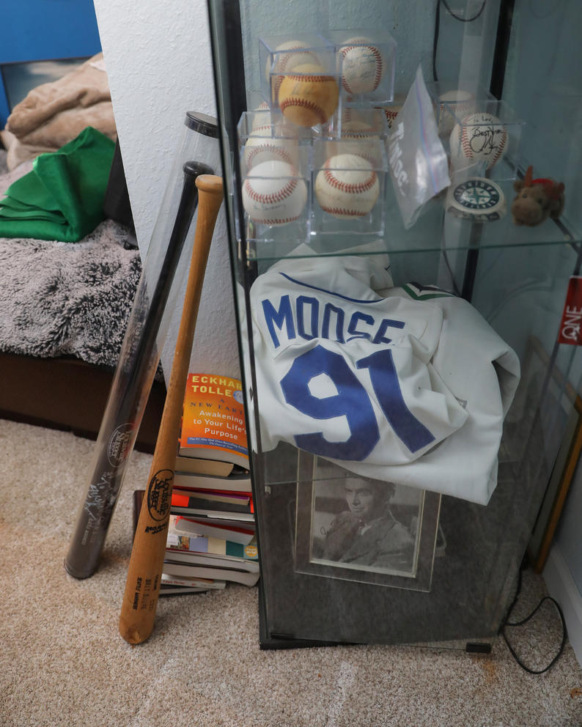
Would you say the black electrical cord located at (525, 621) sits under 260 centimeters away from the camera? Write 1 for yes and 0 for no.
1
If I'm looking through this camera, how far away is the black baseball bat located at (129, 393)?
That's 160 centimeters.
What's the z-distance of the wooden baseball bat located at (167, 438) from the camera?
I'd say 151 centimeters.
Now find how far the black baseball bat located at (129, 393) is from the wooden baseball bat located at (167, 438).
About 14 centimeters apart.
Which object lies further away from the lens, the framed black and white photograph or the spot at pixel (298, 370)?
That would be the framed black and white photograph.
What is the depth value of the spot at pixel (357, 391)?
132 centimeters from the camera.
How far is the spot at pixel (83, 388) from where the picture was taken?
It's roughly 192 centimeters from the lens.
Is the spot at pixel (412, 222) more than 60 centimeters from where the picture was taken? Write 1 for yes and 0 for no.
1
